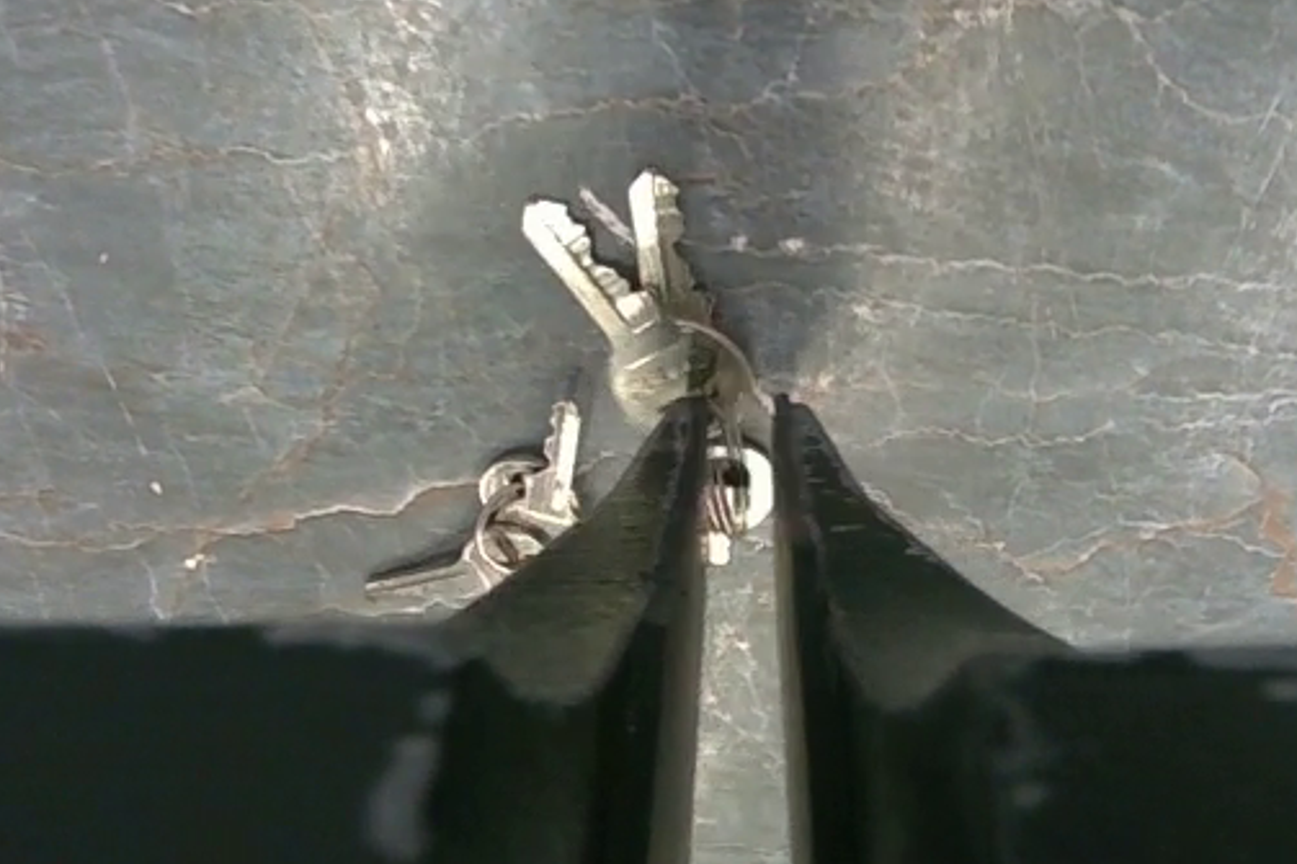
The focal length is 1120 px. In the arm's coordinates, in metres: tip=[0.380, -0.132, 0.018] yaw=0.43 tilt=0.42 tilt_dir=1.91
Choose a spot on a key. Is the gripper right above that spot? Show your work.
Key: at (625, 303)
Spot straight below the gripper: (738, 401)
Offset right in the picture ≈ -0.015 m
Offset up in the picture ≈ 0.016 m
Picture right, in the arm's axes = (cos(yaw), sin(yaw)) = (cos(0.43), sin(0.43)) = (0.909, 0.417)
Picture up, in the arm's axes = (-sin(yaw), cos(yaw)) = (-0.417, 0.909)
Move = offset right × picture right + offset up × picture up = -0.015 × (0.909, 0.417) + 0.016 × (-0.417, 0.909) = (-0.020, 0.008) m
Target = tip + move = (0.380, -0.132) + (-0.020, 0.008) = (0.360, -0.124) m
Distance to move = √((-0.020)² + 0.008²) = 0.022 m
Lined up (within 0.02 m)? 0.022 ≥ 0.02, so no
